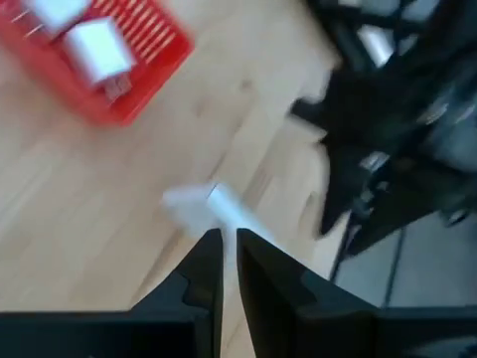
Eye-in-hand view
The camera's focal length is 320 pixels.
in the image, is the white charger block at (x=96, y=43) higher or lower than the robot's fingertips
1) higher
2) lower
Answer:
1
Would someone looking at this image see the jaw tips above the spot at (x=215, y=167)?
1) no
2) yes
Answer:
1
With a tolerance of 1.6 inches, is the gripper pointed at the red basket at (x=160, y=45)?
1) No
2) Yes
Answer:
1
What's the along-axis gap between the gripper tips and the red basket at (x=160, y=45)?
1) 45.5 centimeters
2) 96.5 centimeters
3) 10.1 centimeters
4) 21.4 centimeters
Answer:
4
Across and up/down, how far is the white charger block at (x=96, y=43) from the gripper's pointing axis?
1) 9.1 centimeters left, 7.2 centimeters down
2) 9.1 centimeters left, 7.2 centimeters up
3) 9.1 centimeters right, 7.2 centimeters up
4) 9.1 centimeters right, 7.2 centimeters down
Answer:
2
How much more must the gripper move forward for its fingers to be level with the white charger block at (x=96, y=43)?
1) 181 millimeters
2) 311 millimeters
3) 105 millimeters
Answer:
1
